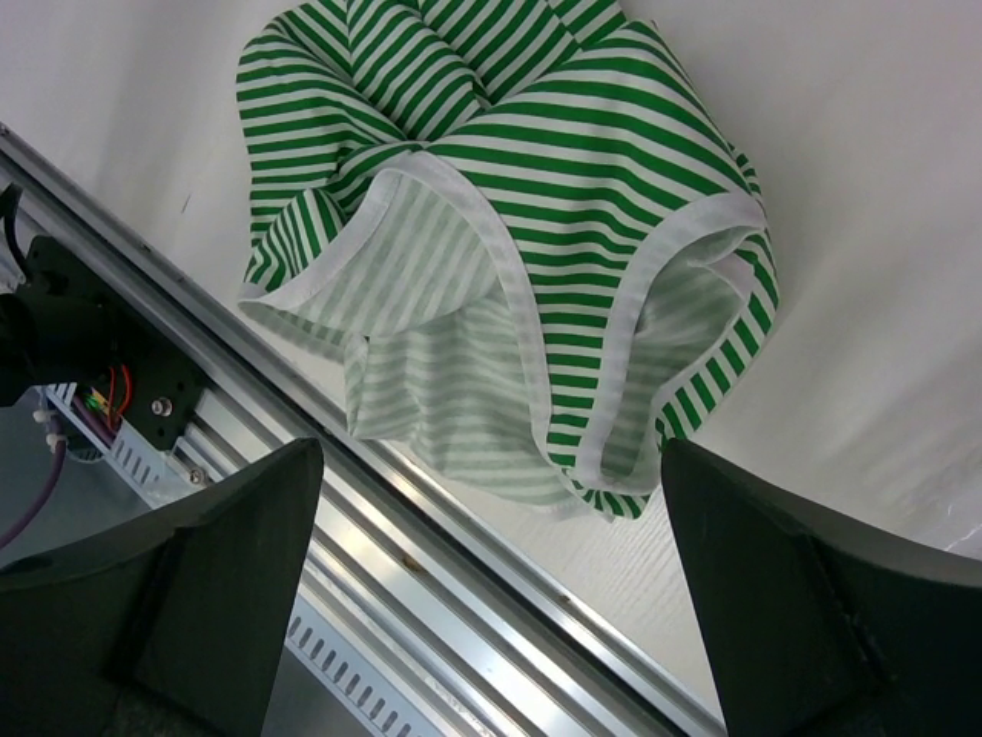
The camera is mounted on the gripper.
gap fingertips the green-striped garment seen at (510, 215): 13.0 centimetres
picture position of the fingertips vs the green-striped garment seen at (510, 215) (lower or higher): lower
